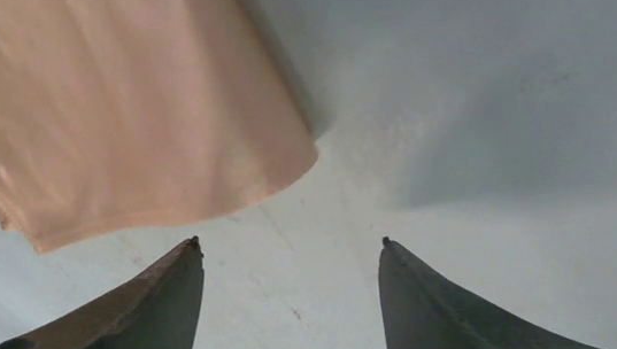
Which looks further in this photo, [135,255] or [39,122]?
[135,255]

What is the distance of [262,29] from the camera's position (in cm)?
14.3

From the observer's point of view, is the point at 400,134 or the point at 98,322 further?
the point at 400,134

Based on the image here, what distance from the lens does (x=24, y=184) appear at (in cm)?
26.3

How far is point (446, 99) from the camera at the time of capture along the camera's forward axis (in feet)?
0.430

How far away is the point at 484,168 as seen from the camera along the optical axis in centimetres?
13.9

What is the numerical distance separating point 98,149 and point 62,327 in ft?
0.471

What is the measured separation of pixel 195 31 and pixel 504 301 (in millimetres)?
132

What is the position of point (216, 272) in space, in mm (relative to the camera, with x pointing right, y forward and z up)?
(-45, 239, -48)

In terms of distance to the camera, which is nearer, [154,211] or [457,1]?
[457,1]

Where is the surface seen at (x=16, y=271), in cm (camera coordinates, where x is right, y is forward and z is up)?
(-22.7, 37.4, -7.6)

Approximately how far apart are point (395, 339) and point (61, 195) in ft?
0.659

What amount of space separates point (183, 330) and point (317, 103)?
7.5cm

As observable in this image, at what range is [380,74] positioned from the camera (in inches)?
5.30

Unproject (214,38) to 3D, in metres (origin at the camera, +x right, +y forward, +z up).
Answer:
(-0.028, 0.145, 0.040)

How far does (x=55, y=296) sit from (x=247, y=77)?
1.011ft

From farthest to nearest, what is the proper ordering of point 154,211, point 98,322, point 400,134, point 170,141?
point 154,211 > point 170,141 > point 400,134 > point 98,322

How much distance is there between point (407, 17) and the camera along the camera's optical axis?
0.401ft

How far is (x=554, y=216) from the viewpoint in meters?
0.138

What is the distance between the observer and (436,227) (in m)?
0.160

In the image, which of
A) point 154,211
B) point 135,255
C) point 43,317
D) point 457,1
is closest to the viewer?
point 457,1

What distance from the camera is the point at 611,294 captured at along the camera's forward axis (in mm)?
146

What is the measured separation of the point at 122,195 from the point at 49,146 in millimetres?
43
